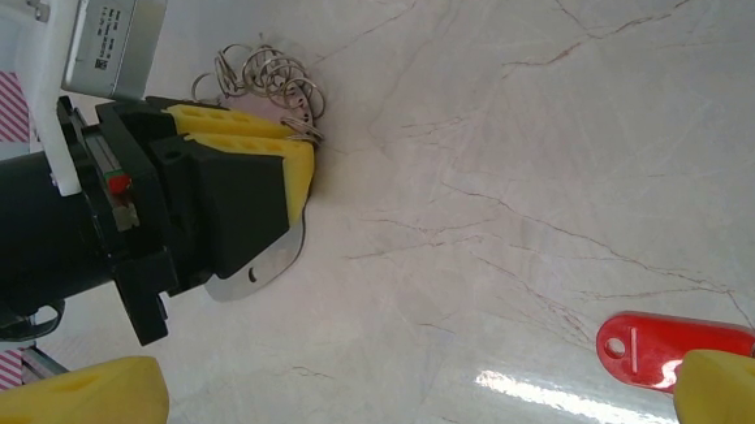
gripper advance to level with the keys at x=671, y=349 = 1.9 inches.
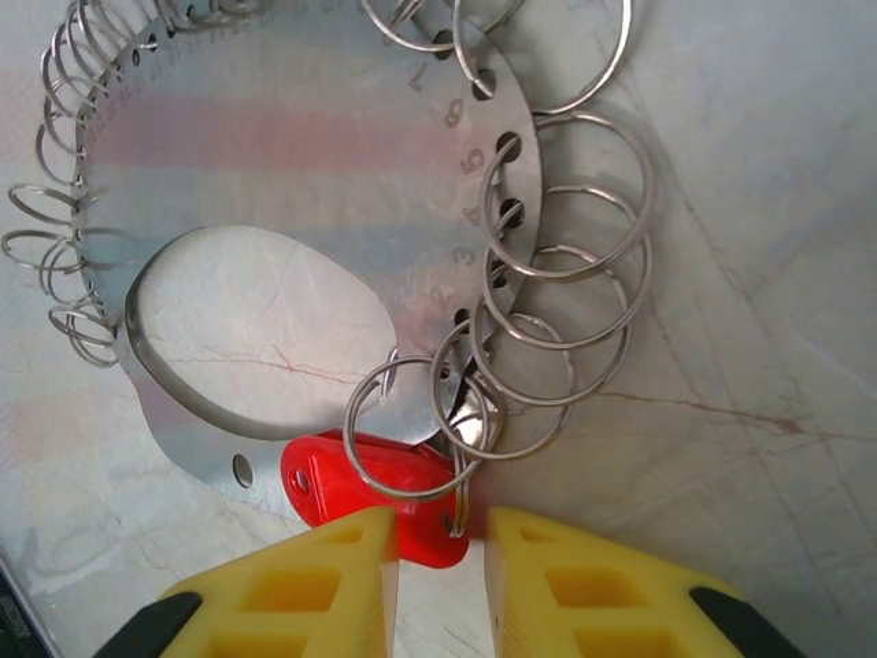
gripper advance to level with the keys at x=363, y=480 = 0.4 inches.
